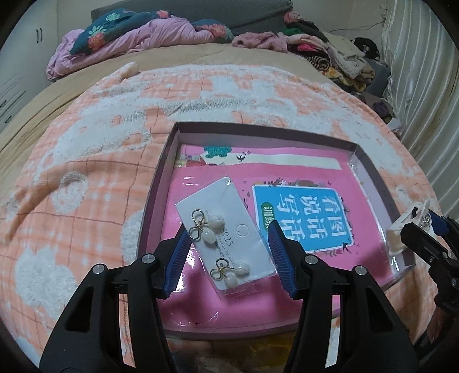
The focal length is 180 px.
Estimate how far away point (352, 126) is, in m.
0.370
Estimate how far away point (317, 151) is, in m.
0.256
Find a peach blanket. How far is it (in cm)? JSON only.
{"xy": [86, 172], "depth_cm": 17.9}
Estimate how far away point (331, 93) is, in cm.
49.5
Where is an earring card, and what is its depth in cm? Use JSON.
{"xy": [225, 237], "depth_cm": 9.7}
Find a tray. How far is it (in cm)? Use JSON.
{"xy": [172, 143], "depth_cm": 20.4}
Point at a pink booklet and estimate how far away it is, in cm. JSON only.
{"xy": [304, 218], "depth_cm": 18.1}
